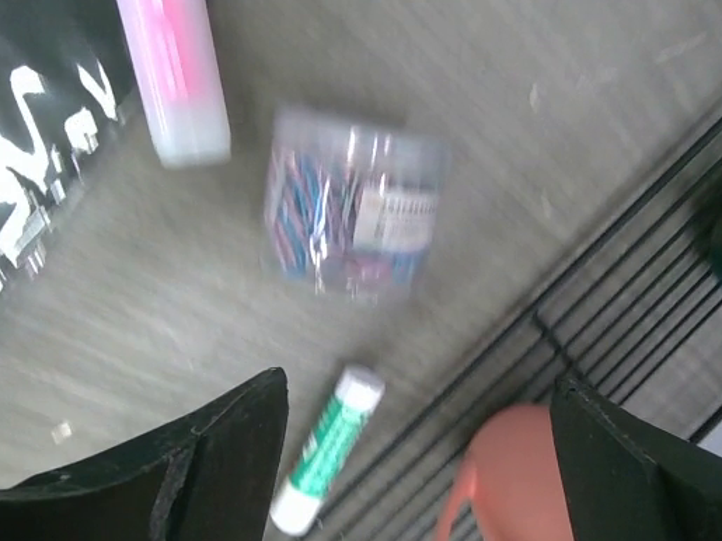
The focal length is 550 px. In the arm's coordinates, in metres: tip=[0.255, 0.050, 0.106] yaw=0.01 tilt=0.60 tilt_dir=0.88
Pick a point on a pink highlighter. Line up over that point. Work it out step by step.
Pink highlighter: at (163, 11)
Where the gripper would land: (330, 271)
Error right in the image ≈ -0.048 m
Error up in the image ≈ 0.092 m
Image right, in the arm's axes = (cos(yaw), sin(yaw)) = (cos(0.01), sin(0.01)) = (1.000, 0.010)
Image up, in the arm's axes = (-sin(yaw), cos(yaw)) = (-0.010, 1.000)
Move = error right × image right + error up × image up = -0.048 × (1.000, 0.010) + 0.092 × (-0.010, 1.000) = (-0.049, 0.092) m
Goal = tip + move = (0.255, 0.050) + (-0.049, 0.092) = (0.206, 0.142) m
Distance to move = √((-0.049)² + 0.092²) = 0.104 m
Lined up before the move (within 0.02 m)? 0.104 ≥ 0.02, so no
